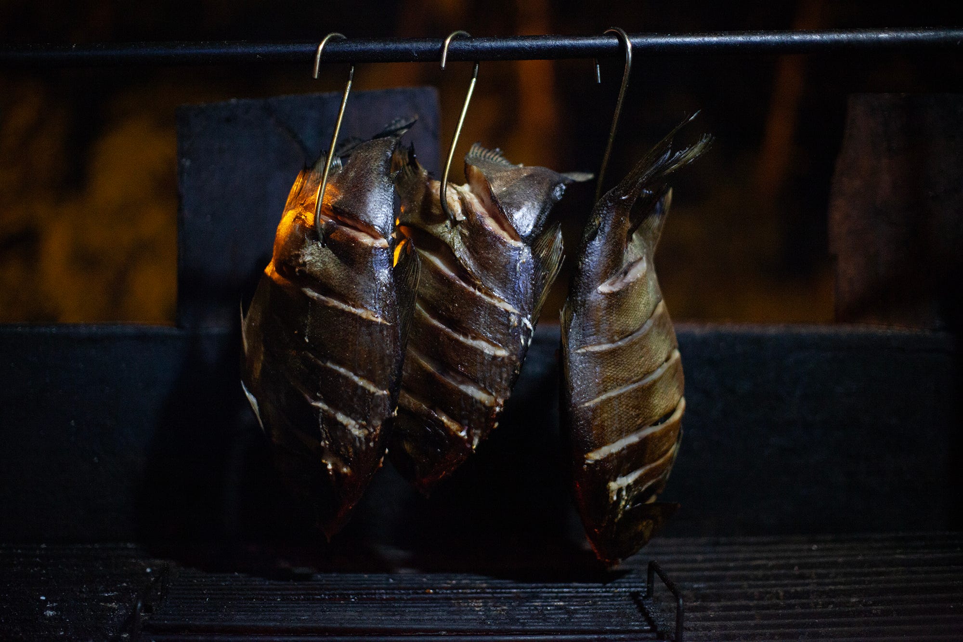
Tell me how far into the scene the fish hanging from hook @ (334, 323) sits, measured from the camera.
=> about 52.6 centimeters
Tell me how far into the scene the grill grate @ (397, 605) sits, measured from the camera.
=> about 60.2 centimeters
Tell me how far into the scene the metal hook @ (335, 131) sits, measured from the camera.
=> about 53.1 centimeters
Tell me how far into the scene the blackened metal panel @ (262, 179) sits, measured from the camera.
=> about 71.1 centimeters
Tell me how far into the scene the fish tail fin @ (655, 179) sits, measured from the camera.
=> about 55.6 centimeters
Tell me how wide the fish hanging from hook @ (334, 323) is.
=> about 10.5 centimeters
